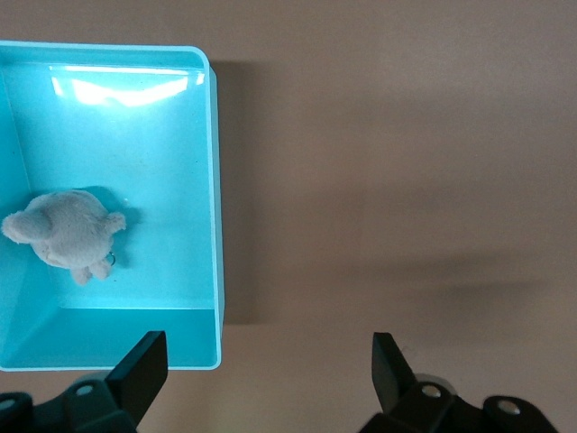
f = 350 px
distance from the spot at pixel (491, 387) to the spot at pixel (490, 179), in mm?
350 mm.
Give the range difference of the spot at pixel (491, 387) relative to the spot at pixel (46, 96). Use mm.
184 mm.
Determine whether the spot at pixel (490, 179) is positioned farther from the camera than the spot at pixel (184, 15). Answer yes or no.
Yes.
